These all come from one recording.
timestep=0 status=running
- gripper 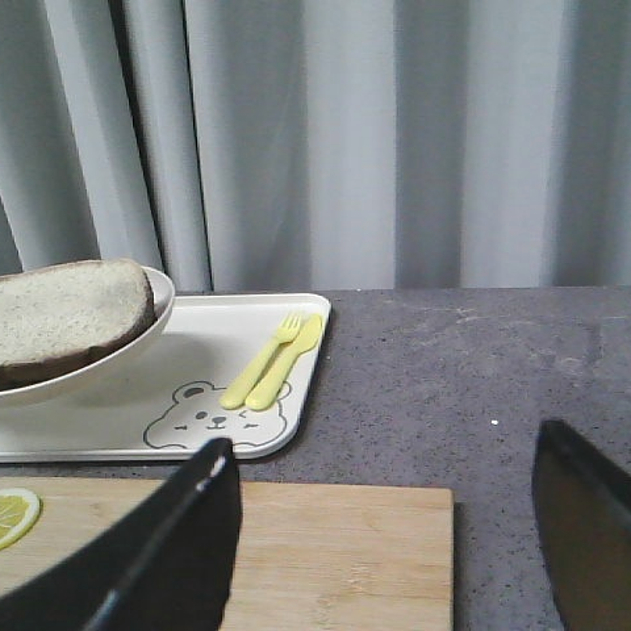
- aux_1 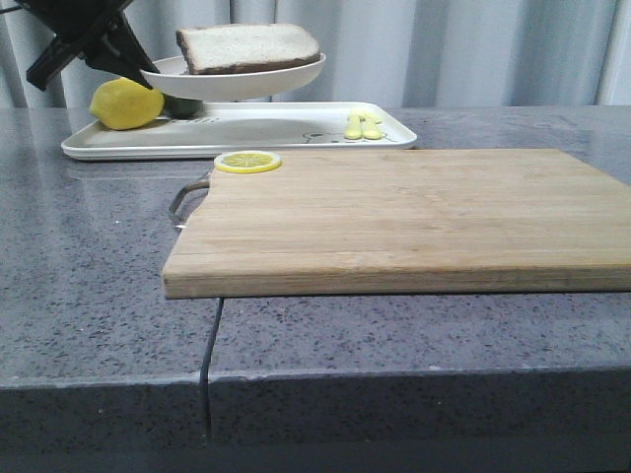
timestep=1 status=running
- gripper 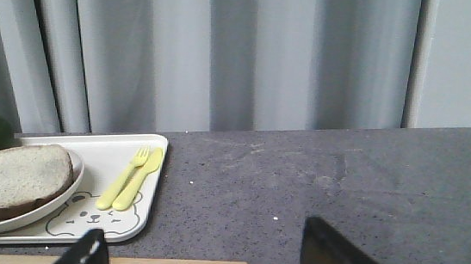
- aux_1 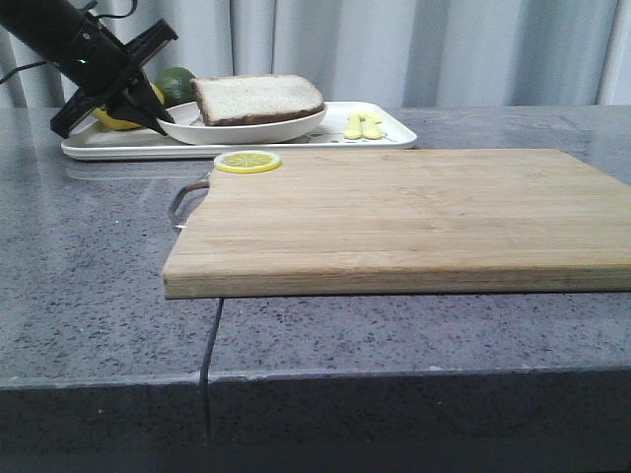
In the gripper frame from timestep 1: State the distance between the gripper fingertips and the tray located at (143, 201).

approx. 0.438 metres

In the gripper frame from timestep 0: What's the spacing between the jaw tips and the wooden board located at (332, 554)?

approx. 0.292 metres

